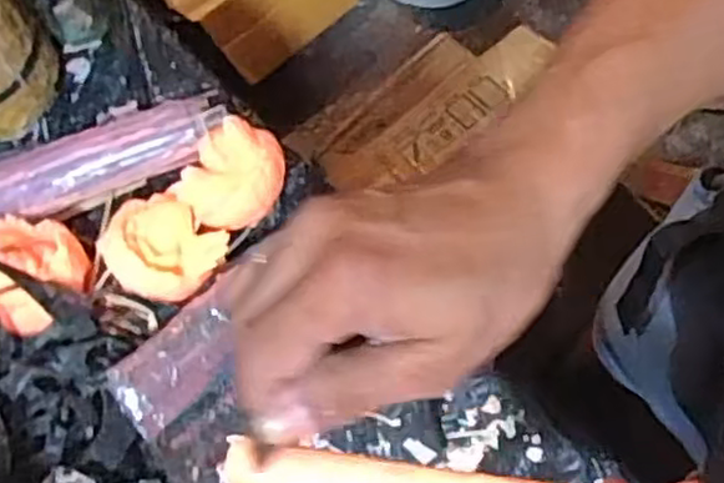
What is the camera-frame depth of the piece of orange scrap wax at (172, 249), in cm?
54.3
